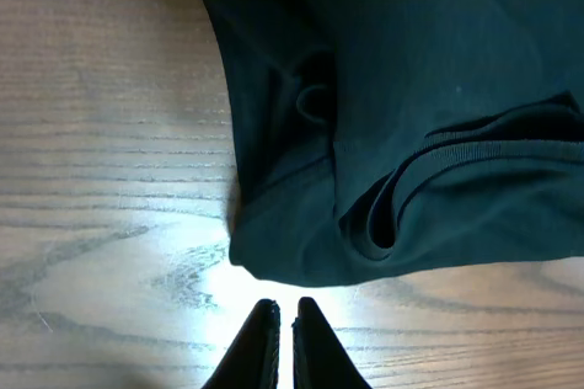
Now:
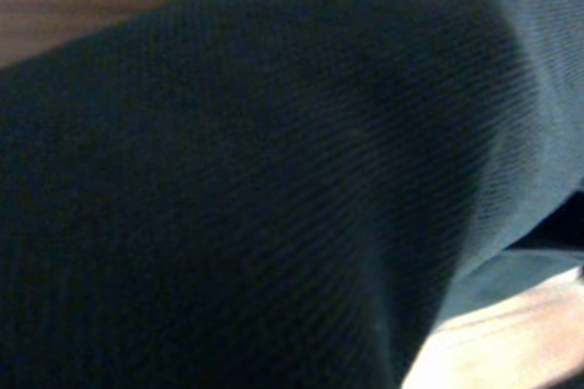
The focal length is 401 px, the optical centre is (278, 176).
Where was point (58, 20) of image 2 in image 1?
[193, 34]
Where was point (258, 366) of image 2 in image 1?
on the gripper
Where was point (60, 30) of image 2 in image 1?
[194, 39]
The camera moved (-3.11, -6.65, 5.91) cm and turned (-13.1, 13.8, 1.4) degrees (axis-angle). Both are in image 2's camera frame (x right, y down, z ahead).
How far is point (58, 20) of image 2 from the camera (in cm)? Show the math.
In image 1: (193, 34)
Lens distortion: small
Corrected for the turn = (193, 34) rotated by (13.1, -13.8, -1.4) degrees = (60, -97)
Disparity in y = -97 − 20 = -117 px
Pixels from centre = -97 − 176 = -273 px
Depth = (focal length × move down − pixels from centre × move ahead) / disparity = (401 × (-6.65) − (-273) × 5.91) / (-117) = (-2666.65 − (-1613.43)) / (-117) = -1053.22 / (-117) = 9.0 cm
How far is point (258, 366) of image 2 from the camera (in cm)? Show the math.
In image 1: it moves with the camera, so can't triangulate
Depth by eye ≈ 4.9 cm
